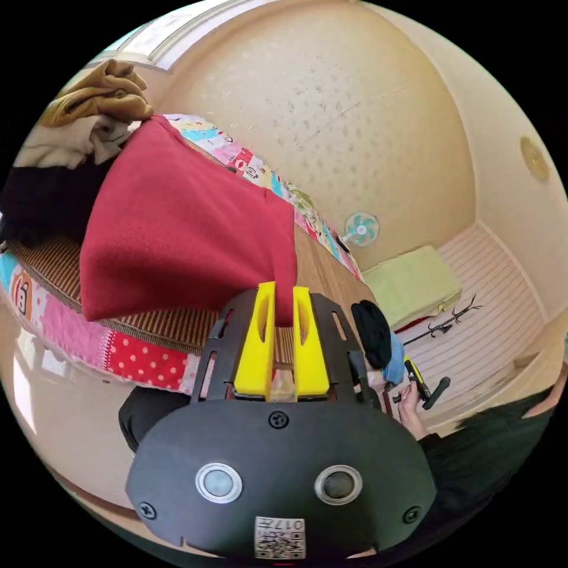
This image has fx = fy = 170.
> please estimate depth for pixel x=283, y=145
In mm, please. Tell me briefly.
About 1226 mm.
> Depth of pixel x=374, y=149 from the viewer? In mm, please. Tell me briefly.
1210 mm, roughly.
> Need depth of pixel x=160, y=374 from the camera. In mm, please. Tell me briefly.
I'd estimate 178 mm.
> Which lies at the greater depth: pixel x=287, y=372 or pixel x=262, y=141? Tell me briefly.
Farther: pixel x=262, y=141
